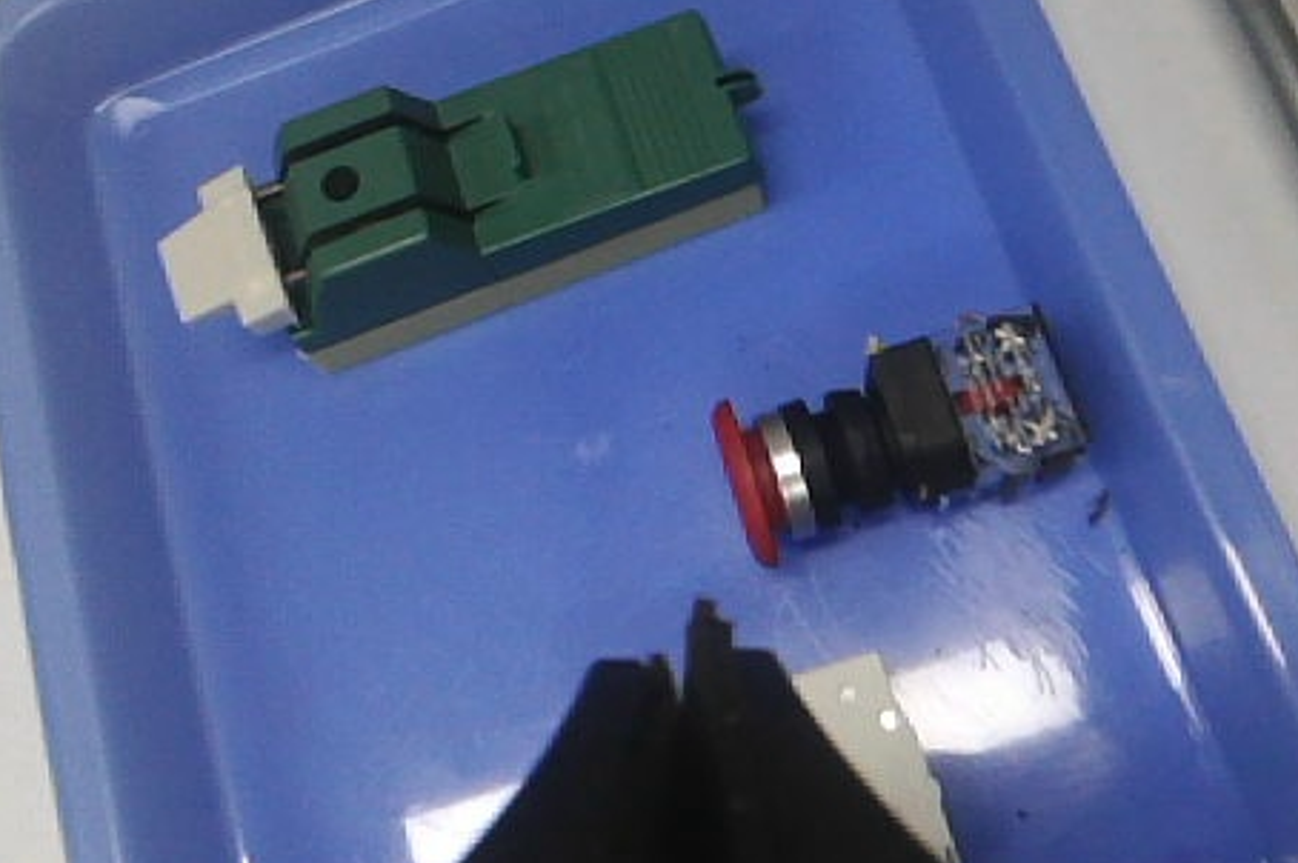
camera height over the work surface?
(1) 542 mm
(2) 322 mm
(2) 322 mm
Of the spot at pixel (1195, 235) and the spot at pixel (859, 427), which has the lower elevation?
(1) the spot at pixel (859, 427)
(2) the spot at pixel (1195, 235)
(2) the spot at pixel (1195, 235)
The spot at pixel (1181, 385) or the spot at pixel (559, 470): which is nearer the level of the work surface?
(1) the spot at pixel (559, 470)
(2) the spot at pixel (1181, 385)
(1) the spot at pixel (559, 470)
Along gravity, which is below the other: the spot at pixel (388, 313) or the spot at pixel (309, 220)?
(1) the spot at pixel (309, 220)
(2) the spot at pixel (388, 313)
(2) the spot at pixel (388, 313)
